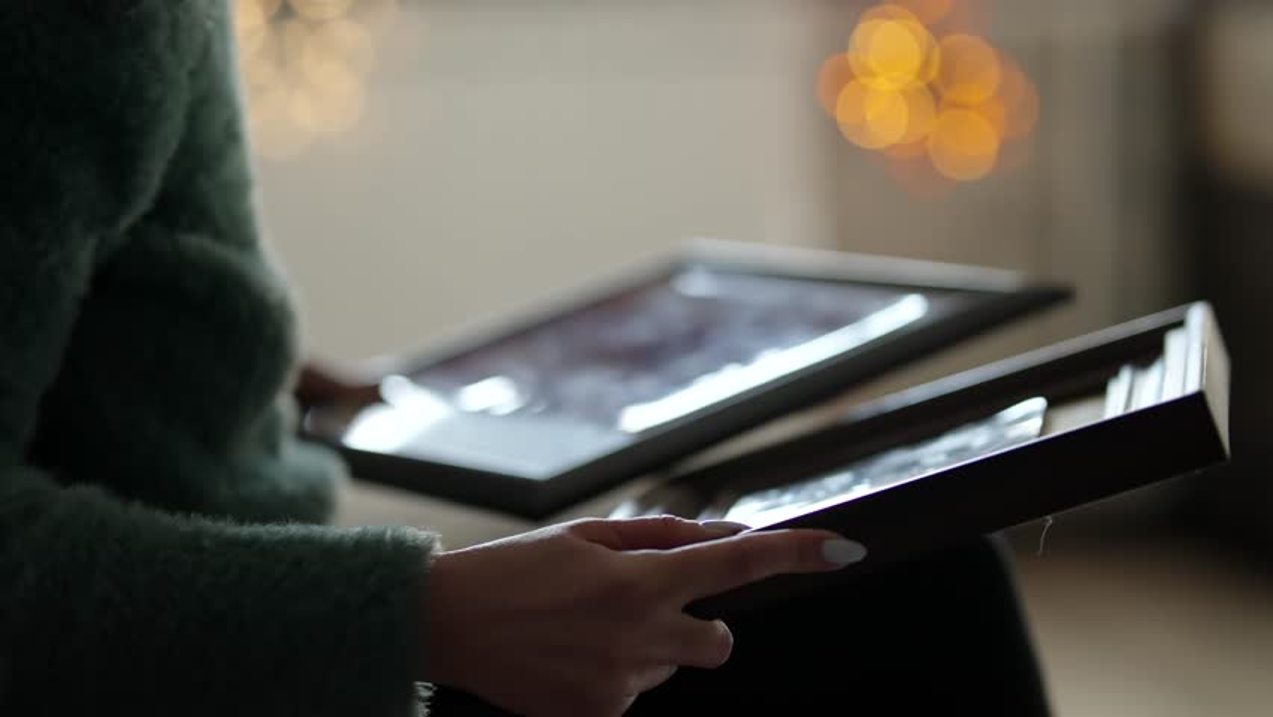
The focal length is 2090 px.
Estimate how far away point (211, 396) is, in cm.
70.4
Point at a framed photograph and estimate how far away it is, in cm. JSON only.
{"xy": [656, 366], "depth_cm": 85.9}
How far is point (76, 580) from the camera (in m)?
0.604
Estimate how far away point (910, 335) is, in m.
0.810
